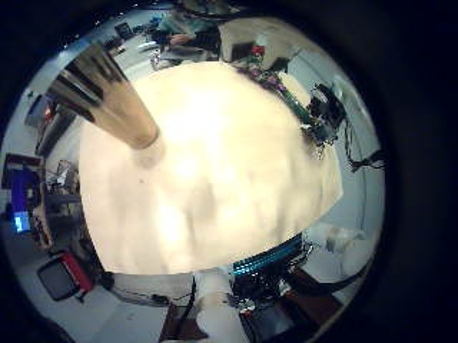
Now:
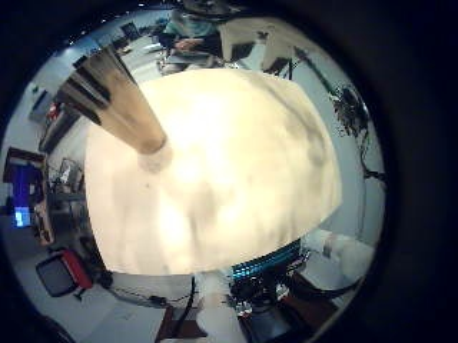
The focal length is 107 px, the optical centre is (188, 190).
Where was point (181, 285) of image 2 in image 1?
[182, 283]
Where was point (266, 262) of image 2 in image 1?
[268, 257]
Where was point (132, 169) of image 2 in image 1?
[126, 165]
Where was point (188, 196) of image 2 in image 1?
[184, 192]
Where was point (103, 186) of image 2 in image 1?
[98, 185]
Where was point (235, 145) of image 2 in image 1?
[232, 138]
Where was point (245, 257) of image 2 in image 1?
[245, 254]
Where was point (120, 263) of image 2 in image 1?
[118, 263]
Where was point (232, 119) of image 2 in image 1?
[228, 112]
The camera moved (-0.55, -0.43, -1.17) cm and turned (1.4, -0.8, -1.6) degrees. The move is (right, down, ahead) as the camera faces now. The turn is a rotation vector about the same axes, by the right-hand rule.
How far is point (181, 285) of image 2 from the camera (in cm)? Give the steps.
Same point in image 1: (182, 283)
Lens distortion: too large to triangulate
Depth ~ 91.8 cm
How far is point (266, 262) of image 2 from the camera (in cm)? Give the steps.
Same point in image 1: (268, 257)
Lens distortion: too large to triangulate
Depth ~ 31.5 cm
